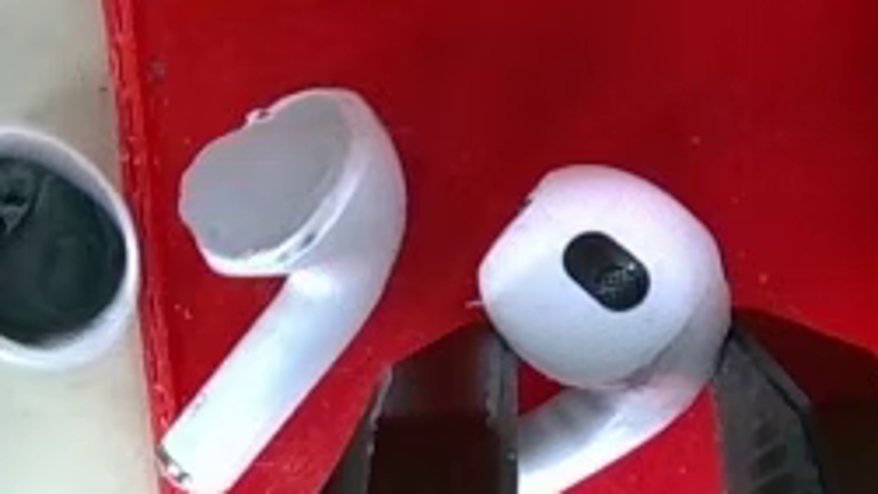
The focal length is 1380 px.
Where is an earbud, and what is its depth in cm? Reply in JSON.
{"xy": [292, 197], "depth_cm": 10.1}
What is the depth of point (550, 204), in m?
0.097
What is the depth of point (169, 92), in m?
0.117
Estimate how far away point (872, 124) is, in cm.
12.0
